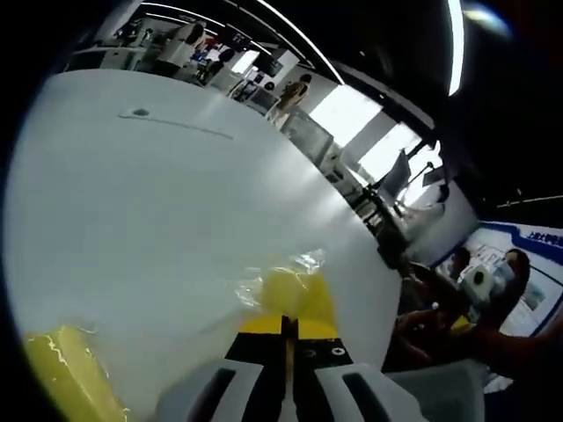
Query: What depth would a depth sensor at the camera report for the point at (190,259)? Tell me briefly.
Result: The range from the camera to the point at (190,259) is 0.15m.
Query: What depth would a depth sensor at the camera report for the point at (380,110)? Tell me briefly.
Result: In this image, the depth of the point at (380,110) is roughly 3.57m.
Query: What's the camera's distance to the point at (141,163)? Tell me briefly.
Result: The point at (141,163) lies at roughly 0.17m from the camera.
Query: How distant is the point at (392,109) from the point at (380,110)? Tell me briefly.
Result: Straight-line distance, the point at (380,110) to the point at (392,109): 0.33m.
